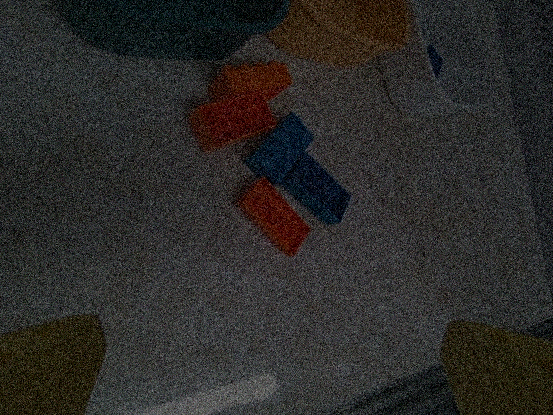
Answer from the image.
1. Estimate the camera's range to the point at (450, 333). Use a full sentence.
The point at (450, 333) appears at a camera distance of 0.09 m.
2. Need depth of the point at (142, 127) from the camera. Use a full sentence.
The image puts the point at (142, 127) at a depth of 0.24 m.
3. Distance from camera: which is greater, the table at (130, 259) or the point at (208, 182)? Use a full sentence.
Measured from the camera, the farther of the table at (130, 259) and the point at (208, 182) is the point at (208, 182).
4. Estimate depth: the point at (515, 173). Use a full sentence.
The camera's distance to the point at (515, 173) comes out to 0.62 m.
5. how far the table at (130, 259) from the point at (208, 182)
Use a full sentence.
A straight line from the table at (130, 259) to the point at (208, 182) would be 0.08 m long.
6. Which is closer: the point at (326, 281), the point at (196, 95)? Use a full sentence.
For the point at (326, 281) versus the point at (196, 95), closer to the camera is the point at (196, 95).
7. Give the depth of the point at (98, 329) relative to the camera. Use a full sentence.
Relative to the camera, the point at (98, 329) sits at a depth of 0.09 m.
